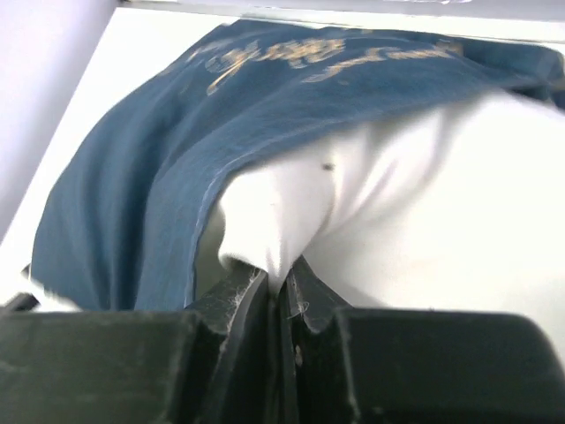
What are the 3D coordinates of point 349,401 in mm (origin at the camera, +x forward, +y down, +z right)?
(29, 16, 6)

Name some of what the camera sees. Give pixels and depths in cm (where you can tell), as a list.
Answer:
- pillow [424,230]: 23.1 cm
- pillowcase [150,151]

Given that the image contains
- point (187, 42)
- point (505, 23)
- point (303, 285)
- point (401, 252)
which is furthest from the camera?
point (187, 42)

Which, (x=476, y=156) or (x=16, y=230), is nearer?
(x=476, y=156)

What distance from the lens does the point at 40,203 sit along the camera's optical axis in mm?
674

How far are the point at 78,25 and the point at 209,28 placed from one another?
1.134ft

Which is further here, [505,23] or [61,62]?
[61,62]

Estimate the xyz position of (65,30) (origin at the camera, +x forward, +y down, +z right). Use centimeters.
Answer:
(69.3, -36.1, -43.4)

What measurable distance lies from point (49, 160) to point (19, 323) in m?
0.804

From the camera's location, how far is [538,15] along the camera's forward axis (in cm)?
33.3

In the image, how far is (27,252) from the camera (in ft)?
2.129

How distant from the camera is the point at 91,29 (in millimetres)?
727

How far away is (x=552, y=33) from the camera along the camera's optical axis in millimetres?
325

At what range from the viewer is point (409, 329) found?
3.3 centimetres

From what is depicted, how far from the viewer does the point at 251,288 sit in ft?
0.305

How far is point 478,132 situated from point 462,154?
0.73 inches

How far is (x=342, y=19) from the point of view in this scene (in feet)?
1.461

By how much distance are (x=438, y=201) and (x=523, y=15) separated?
25.3cm
